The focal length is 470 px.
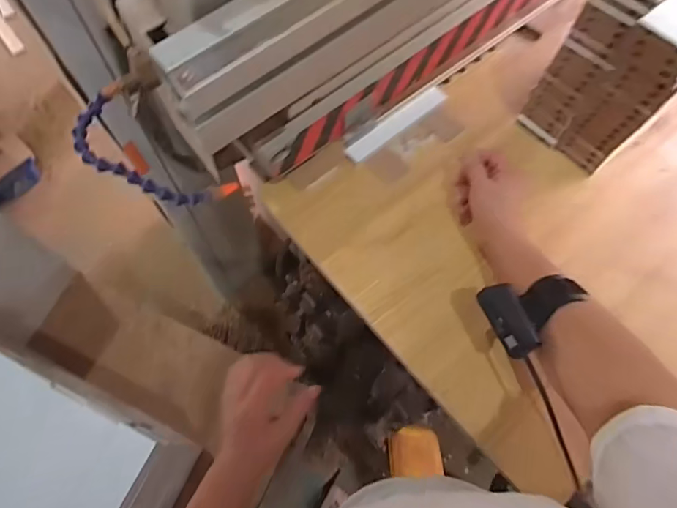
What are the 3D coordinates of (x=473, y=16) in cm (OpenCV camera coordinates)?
(17.6, -31.4, 62.9)

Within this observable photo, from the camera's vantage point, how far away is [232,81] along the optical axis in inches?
16.67

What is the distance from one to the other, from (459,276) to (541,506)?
0.890 ft

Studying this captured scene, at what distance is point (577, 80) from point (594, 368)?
1.067 feet

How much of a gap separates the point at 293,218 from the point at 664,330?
434 mm

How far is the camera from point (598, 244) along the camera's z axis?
574 millimetres

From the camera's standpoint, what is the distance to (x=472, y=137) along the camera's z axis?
2.088 feet

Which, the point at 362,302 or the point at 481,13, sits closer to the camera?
the point at 362,302

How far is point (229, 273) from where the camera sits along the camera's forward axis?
4.696 ft

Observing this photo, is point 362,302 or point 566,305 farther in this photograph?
point 362,302

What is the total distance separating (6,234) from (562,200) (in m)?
0.890

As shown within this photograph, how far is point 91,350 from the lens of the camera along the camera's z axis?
902 millimetres

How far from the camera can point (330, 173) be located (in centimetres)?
61.4

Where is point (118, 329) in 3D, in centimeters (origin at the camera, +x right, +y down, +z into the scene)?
(-44.4, 15.3, 91.3)

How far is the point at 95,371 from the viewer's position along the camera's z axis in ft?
2.943

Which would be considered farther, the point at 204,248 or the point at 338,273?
the point at 204,248

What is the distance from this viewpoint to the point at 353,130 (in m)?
0.621

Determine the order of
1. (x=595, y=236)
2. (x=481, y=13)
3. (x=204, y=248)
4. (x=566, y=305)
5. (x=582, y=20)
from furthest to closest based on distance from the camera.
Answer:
1. (x=204, y=248)
2. (x=481, y=13)
3. (x=595, y=236)
4. (x=582, y=20)
5. (x=566, y=305)

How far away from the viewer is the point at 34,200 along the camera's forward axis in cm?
168.0

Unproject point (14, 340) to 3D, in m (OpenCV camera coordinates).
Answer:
(-0.632, 0.168, 0.866)

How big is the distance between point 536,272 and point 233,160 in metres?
0.547

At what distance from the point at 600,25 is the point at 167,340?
0.849 metres

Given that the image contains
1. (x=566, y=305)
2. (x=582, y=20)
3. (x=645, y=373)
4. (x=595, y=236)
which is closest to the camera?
(x=645, y=373)
